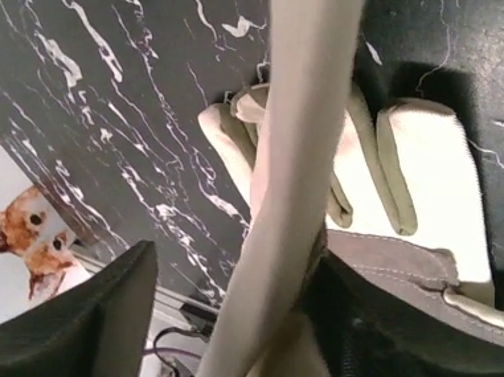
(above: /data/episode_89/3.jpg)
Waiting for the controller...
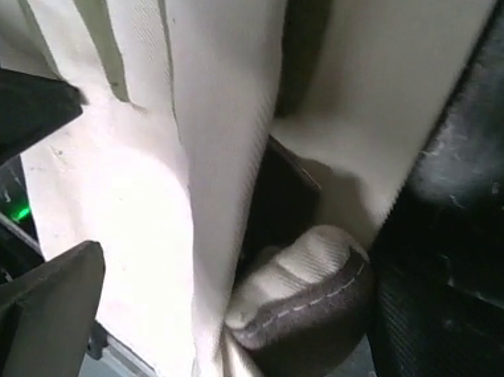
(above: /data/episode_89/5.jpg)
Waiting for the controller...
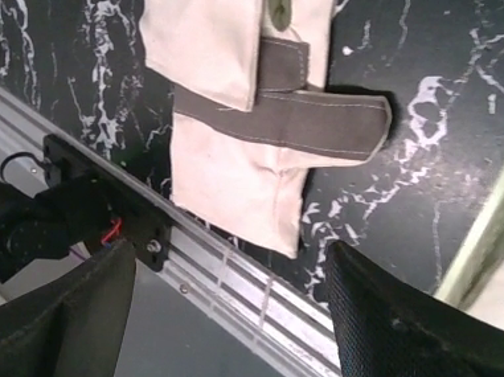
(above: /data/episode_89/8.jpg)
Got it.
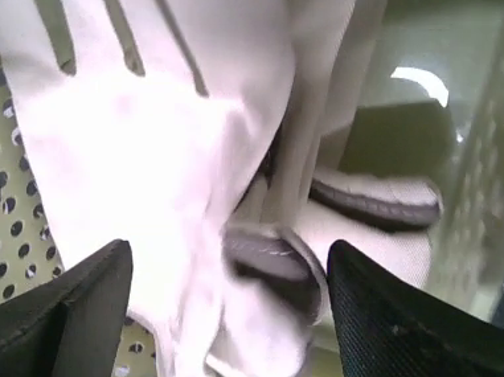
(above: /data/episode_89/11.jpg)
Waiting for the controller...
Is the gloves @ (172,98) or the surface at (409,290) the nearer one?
the surface at (409,290)
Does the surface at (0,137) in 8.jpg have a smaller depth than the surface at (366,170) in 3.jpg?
no
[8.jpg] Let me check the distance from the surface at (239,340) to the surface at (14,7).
0.416 metres
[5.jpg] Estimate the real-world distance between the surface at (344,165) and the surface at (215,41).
0.048 metres
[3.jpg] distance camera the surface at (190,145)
0.320 metres
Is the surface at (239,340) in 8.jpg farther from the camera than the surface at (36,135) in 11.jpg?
yes
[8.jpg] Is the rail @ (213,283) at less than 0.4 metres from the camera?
no
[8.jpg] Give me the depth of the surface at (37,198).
0.499 metres
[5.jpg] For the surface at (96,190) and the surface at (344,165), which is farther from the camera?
the surface at (96,190)
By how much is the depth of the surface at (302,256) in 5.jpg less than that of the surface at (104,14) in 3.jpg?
0.150 metres
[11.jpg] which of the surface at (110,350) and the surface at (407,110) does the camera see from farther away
the surface at (407,110)
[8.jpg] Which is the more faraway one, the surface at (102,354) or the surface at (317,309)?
the surface at (317,309)
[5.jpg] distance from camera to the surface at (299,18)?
0.110 metres
